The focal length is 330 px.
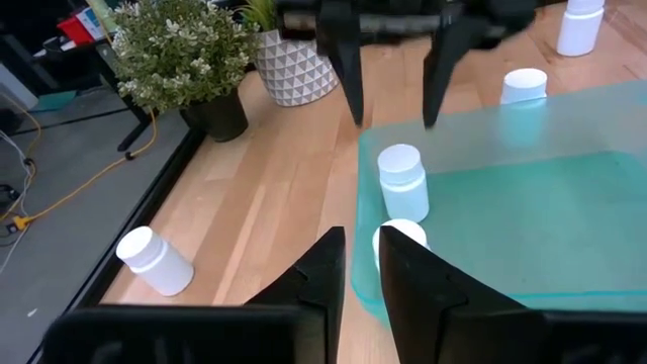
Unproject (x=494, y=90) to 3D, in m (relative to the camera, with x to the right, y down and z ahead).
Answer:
(0.223, -0.127, 0.431)

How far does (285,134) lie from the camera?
49.8 centimetres

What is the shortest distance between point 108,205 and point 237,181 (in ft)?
7.820

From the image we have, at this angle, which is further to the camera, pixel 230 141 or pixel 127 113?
pixel 127 113

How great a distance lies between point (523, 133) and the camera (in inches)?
12.21

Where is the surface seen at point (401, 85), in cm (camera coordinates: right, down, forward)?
(11.7, -15.6, 50.7)

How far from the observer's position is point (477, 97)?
43.1cm

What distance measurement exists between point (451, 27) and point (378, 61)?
372 millimetres

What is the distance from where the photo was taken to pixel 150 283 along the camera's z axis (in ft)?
1.049

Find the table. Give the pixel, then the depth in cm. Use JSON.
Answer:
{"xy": [313, 212], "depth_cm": 36.3}

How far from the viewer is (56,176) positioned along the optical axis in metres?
2.946

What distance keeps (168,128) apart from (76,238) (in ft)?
3.996

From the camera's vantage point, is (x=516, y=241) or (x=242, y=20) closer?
(x=516, y=241)

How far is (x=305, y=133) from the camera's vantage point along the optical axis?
1.591ft

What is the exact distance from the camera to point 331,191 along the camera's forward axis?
0.380m

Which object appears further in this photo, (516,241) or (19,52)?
(19,52)

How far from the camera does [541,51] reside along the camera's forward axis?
469mm

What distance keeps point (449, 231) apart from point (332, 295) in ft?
0.851
